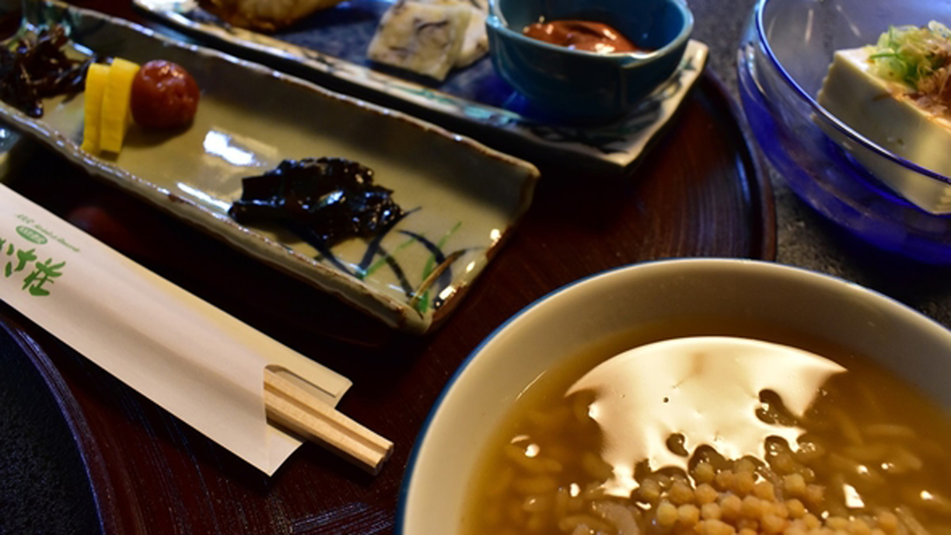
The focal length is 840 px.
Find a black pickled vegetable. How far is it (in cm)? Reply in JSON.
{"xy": [318, 200], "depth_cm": 22.9}
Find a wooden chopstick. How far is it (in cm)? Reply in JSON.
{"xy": [323, 423], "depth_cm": 17.7}
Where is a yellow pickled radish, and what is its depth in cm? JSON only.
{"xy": [117, 105], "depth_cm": 25.2}
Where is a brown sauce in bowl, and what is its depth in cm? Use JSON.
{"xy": [581, 36], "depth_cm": 26.8}
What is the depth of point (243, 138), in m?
0.262
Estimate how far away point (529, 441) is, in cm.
15.6
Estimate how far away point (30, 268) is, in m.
0.200
